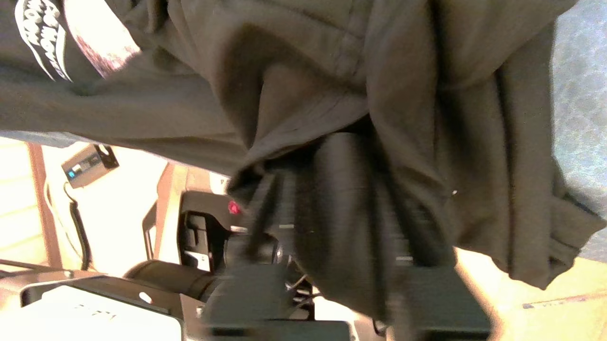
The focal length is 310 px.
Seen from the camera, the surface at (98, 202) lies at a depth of 106.0cm.
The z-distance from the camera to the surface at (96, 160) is 97.1cm.
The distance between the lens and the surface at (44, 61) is 19.8cm.
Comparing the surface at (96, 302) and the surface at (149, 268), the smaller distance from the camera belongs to the surface at (96, 302).
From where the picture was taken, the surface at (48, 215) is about 115.8cm away.
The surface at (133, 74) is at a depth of 17.6cm.
